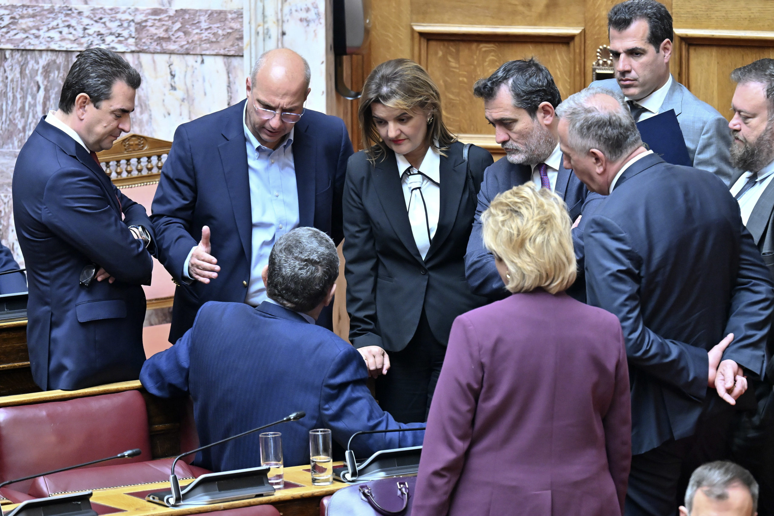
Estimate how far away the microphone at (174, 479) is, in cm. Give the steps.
Edges: (173, 501), (303, 411)
True size across the line of sight: about 40.0 cm
Size in pixels = sqrt((303 - 173)^2 + (501 - 411)^2) = 158 px
Focal length: about 7860 px
Depth = focal length * true size / size in pixels = 7860 * 40.0 / 158 = 1989.9 cm
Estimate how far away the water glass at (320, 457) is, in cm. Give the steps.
Edges: (320, 429), (322, 485)
True size across the line of sight: about 14.2 cm
Size in pixels = sqrt((322 - 320)^2 + (485 - 429)^2) = 56 px
Depth = focal length * true size / size in pixels = 7860 * 14.2 / 56 = 1993.1 cm
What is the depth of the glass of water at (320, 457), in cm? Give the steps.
Edges: (320, 428), (321, 485)
True size across the line of sight: about 14.3 cm
Size in pixels = sqrt((321 - 320)^2 + (485 - 428)^2) = 57 px
Depth = focal length * true size / size in pixels = 7860 * 14.3 / 57 = 1971.9 cm
